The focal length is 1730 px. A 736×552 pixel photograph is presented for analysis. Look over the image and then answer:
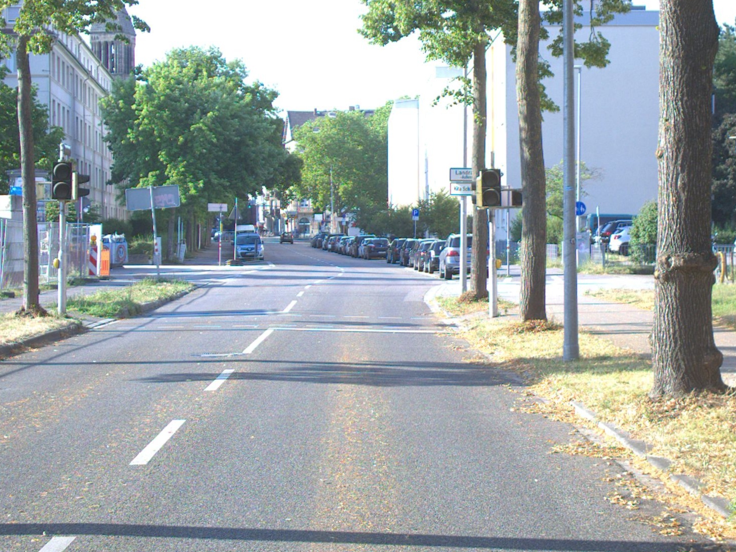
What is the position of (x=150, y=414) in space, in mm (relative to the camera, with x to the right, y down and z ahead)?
(-1934, 1222, 15370)

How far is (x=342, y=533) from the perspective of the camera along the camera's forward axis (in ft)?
29.9

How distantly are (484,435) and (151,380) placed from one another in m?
6.39

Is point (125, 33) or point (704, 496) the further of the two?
point (125, 33)

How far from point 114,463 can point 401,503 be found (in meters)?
2.64

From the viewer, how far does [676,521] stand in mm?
9635

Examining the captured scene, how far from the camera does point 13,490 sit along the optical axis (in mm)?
10738

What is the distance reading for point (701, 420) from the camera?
13.7m

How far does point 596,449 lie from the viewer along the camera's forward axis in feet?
42.9

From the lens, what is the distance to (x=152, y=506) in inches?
395

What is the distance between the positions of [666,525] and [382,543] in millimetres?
1715

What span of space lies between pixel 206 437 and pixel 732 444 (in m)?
4.02

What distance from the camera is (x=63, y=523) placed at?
9.35m

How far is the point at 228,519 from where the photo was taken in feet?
31.6

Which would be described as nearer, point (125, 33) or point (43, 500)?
point (43, 500)

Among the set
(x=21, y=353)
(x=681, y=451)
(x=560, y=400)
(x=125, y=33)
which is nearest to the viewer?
(x=681, y=451)

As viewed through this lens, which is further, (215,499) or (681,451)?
(681,451)

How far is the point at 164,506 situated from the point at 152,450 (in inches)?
106

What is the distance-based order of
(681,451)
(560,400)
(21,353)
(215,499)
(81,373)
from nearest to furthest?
(215,499) → (681,451) → (560,400) → (81,373) → (21,353)

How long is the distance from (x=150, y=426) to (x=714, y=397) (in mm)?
4710

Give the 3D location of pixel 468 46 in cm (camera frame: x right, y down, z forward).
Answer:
(219, -496, 3742)

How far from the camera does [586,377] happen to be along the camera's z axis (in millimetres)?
18592

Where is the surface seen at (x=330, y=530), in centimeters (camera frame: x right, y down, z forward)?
(-20, 135, 923)
